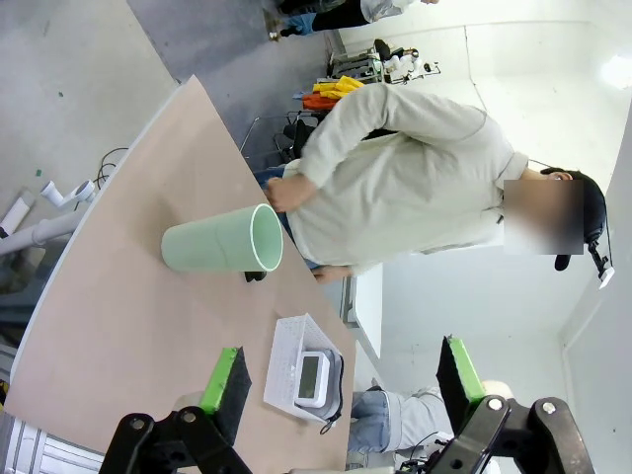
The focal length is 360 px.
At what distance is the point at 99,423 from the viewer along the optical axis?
32.6cm

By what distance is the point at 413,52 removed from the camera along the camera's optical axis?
195.35 inches

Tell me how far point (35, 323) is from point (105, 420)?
14.5 cm

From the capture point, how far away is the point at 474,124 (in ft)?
2.618

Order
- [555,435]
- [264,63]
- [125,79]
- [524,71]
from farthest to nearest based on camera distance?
1. [524,71]
2. [264,63]
3. [125,79]
4. [555,435]

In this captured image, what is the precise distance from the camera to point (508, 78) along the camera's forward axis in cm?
458.9

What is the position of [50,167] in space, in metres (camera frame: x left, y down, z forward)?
(1.004, -0.321, 1.018)

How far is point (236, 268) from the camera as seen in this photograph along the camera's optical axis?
456mm

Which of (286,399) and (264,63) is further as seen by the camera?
(264,63)

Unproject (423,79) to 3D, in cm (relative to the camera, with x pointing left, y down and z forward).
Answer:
(-166.5, -292.4, 531.7)

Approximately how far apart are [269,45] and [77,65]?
2421 millimetres

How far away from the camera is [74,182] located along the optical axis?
1.127 metres

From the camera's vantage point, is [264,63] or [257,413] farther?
[264,63]

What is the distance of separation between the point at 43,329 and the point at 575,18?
6240 millimetres

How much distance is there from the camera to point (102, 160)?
4.135ft

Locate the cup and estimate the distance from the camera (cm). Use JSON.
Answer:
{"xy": [222, 240], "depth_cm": 43.2}

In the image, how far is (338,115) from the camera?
2.698ft

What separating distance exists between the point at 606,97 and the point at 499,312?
12.124ft
